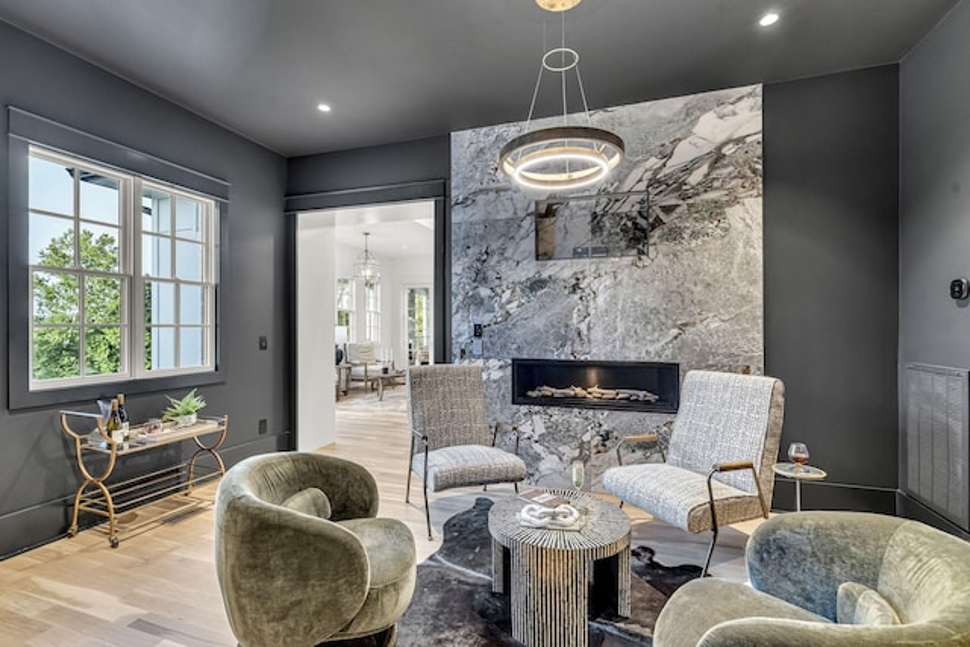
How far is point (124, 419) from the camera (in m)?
2.959
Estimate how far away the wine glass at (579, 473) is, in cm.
240.8
